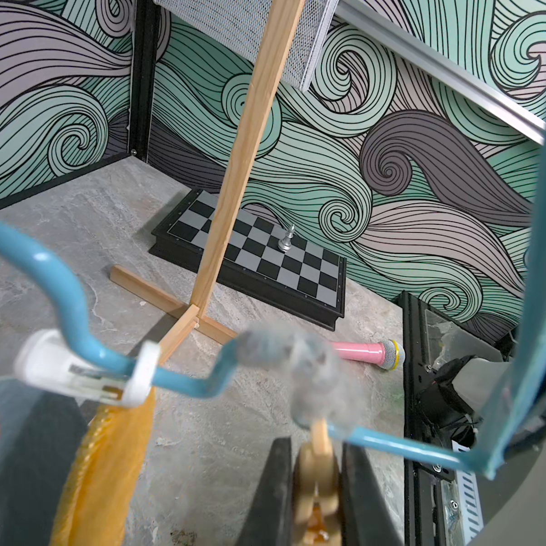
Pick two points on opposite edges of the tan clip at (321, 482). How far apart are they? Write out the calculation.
True size: about 1.1 cm
Edge pixels: (293, 482), (340, 483)
Apparent size = sqrt((340 - 293)^2 + (483 - 482)^2) = 47 px
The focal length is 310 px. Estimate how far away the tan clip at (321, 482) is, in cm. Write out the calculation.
Distance = focal length * true size / apparent size = 310 * 1.1 / 47 = 7.3 cm
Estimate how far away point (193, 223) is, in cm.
56.4
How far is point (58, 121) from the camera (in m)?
0.531
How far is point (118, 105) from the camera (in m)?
0.638
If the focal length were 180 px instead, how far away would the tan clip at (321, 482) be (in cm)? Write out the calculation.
Distance = focal length * true size / apparent size = 180 * 1.1 / 47 = 4.2 cm
